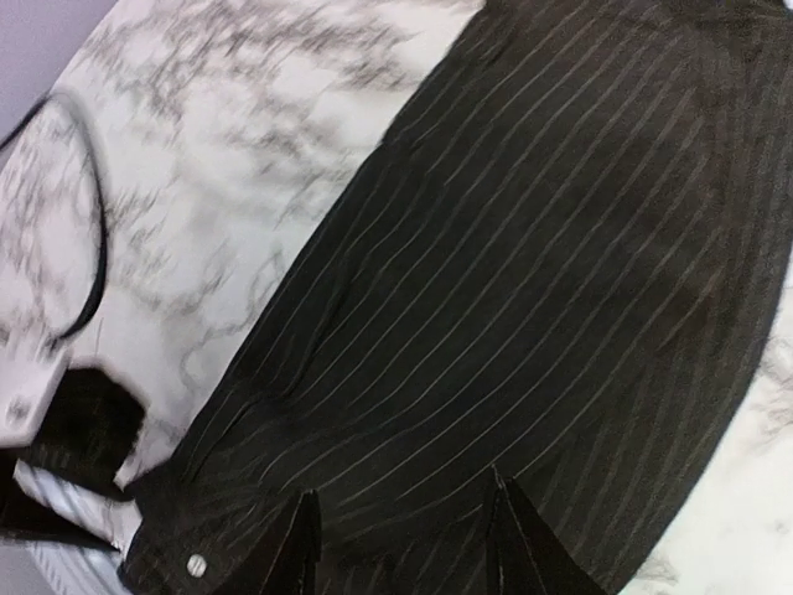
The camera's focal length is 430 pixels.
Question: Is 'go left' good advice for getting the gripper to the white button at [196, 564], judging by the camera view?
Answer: yes

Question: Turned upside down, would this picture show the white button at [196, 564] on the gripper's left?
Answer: no

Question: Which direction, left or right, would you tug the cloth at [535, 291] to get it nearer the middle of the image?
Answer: left

